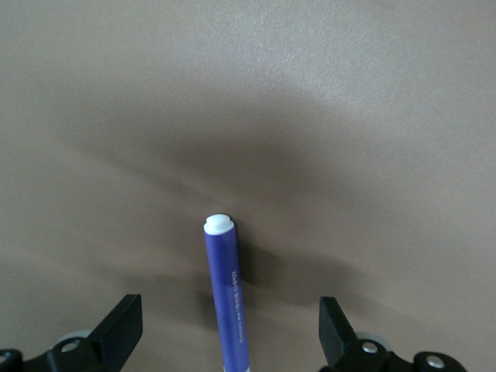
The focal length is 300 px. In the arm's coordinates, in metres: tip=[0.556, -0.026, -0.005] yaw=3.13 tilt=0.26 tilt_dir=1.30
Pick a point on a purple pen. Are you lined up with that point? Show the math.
Purple pen: pixel (219, 229)
Spot straight below the gripper: (231, 302)
Offset right in the image ≈ -0.005 m
Offset up in the image ≈ 0.046 m
Image right, in the arm's axes = (cos(yaw), sin(yaw)) = (cos(3.13), sin(3.13)) = (-1.000, 0.012)
Image up, in the arm's axes = (-sin(yaw), cos(yaw)) = (-0.012, -1.000)
Move = offset right × image right + offset up × image up = -0.005 × (-1.000, 0.012) + 0.046 × (-0.012, -1.000) = (0.004, -0.046) m
Target = tip + move = (0.556, -0.026) + (0.004, -0.046) = (0.560, -0.072) m
Length of the move = √(0.004² + (-0.046)²) = 0.046 m
Lined up (within 0.02 m)? 0.046 ≥ 0.02, so no
